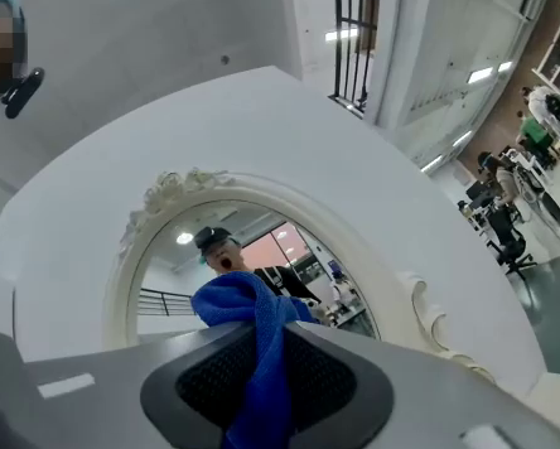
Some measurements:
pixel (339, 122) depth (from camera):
45.8 cm.
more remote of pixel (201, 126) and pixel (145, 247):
Pixel (201, 126).
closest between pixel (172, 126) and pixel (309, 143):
Pixel (309, 143).
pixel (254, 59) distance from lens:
341.7 cm.
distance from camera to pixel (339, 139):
42.9 cm.
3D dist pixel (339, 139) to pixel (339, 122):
6.9 cm.
